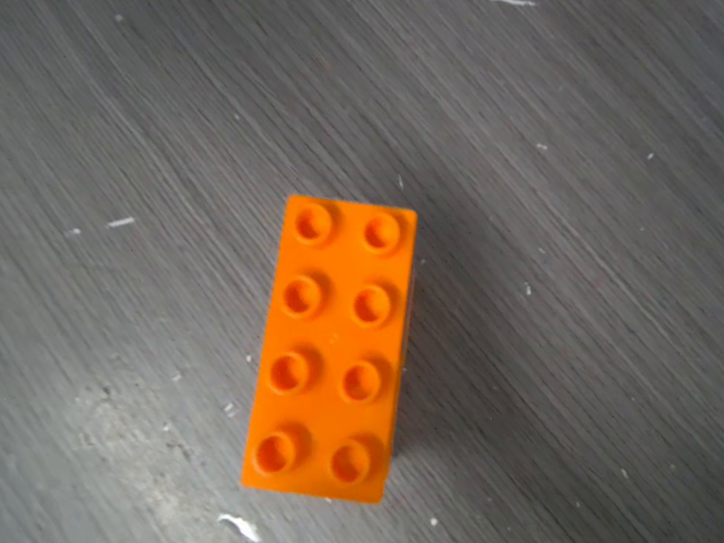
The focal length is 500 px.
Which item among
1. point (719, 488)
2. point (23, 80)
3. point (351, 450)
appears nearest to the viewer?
point (351, 450)

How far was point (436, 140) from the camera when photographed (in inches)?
7.47

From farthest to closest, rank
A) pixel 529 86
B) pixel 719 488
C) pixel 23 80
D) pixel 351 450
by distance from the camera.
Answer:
1. pixel 23 80
2. pixel 529 86
3. pixel 719 488
4. pixel 351 450

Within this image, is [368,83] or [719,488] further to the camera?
[368,83]

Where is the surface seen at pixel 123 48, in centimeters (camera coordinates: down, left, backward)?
(-8.2, 9.2, -21.7)

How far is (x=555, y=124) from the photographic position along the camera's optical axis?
18.4 centimetres

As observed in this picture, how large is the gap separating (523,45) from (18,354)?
8.45 inches

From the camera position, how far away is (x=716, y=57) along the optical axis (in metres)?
0.180

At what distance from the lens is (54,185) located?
0.209 meters

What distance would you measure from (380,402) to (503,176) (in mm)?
108

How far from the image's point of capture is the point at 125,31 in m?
0.218

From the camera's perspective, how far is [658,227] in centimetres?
17.0

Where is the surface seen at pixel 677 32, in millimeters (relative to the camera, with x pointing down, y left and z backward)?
(-88, -126, -184)

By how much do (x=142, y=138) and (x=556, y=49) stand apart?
0.536ft

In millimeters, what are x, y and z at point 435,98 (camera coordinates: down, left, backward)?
(-62, -30, -193)

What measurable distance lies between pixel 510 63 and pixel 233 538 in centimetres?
18.9

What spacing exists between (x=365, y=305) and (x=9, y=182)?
6.65 inches

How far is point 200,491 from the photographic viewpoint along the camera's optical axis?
177 millimetres

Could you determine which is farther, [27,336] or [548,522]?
[27,336]

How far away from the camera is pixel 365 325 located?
0.360 ft

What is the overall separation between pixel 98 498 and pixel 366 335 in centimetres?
12.7

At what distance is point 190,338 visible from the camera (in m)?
0.189

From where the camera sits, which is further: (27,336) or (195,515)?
(27,336)
